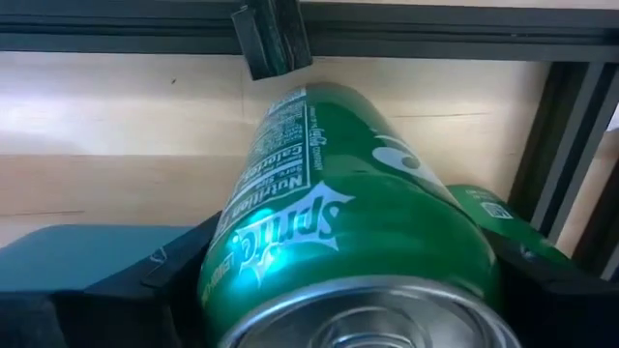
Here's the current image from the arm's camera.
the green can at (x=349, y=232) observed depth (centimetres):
6
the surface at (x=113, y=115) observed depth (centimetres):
15
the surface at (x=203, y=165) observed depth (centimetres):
16
